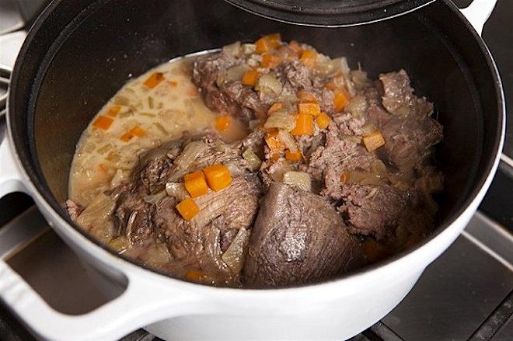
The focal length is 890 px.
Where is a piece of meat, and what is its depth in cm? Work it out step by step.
Position in the image: (204, 226)
Endpoints: (120, 231), (261, 186)
Apparent span = sqrt((261 - 120)**2 + (231 - 186)**2) = 148 px
Physical span ~ 7.8 cm
Depth = focal length * physical span / apparent span = 890 * 7.8 / 148 = 46.9 cm
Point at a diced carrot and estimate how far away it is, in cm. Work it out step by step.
Position in the image: (218, 176)
Endpoints: (205, 167), (229, 185)
Apparent span = sqrt((229 - 205)**2 + (185 - 167)**2) = 30 px
Physical span ~ 1.6 cm
Depth = focal length * physical span / apparent span = 890 * 1.6 / 30 = 47.5 cm
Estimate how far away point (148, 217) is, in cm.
47.4
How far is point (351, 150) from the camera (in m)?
0.506
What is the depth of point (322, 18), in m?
0.467
